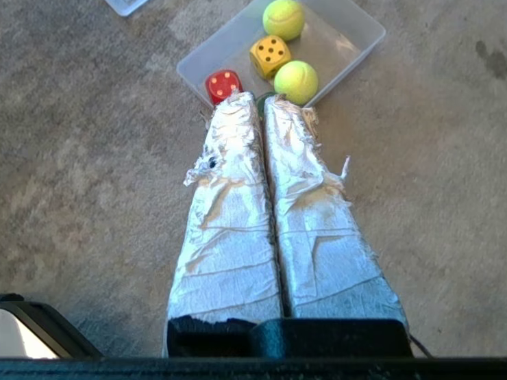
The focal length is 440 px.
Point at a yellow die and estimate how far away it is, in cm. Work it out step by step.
Position in the image: (270, 52)
Opposite edges: (256, 68), (283, 41)
Apparent span = √((283 - 256)² + (68 - 41)²) = 38 px
Actual span ≈ 6.0 cm
Distance = focal length × actual span / apparent span = 440 × 6.0 / 38 = 69.5 cm
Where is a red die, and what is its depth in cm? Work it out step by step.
Position in the image: (221, 83)
Opposite edges: (208, 92), (237, 75)
Apparent span = √((237 - 208)² + (92 - 75)²) = 34 px
Actual span ≈ 5.1 cm
Distance = focal length × actual span / apparent span = 440 × 5.1 / 34 = 66.0 cm
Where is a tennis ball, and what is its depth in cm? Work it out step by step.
Position in the image: (282, 16)
Opposite edges: (263, 19), (303, 19)
Apparent span = 303 - 263 = 40 px
Actual span ≈ 6.3 cm
Distance = focal length × actual span / apparent span = 440 × 6.3 / 40 = 69.3 cm
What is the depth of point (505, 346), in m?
0.585
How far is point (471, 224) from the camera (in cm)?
63.0
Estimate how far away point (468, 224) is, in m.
0.631
